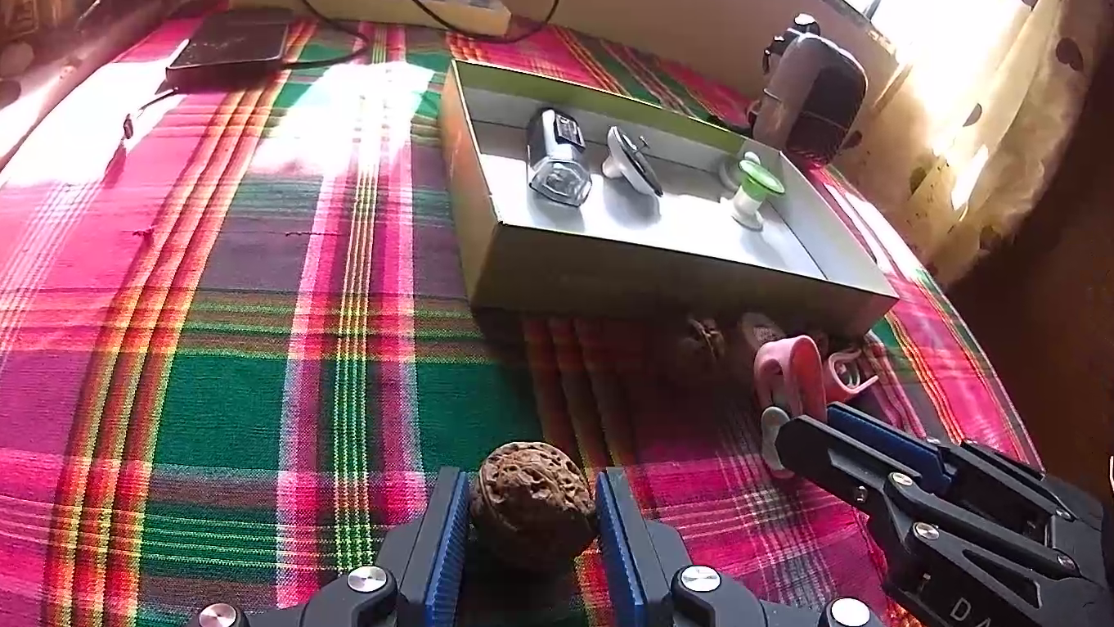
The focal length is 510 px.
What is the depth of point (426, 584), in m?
0.08
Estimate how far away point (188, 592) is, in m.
0.09
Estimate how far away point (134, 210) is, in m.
0.15
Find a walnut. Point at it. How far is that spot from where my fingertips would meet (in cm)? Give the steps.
Where the fingertips would meet: pixel (529, 486), depth ≈ 13.1 cm
Walnut: pixel (532, 506), depth ≈ 10.5 cm
Forward = object depth - fingertip depth = 10.5 - 13.1 = -2.6 cm
Right of the fingertips ≈ 0.1 cm
Down from the fingertips ≈ -0.2 cm
Straight-line distance = sqrt(forward^2 + right^2 + down^2) = sqrt((-2.6)^2 + 0.1^2 + (-0.2)^2) = 2.6 cm
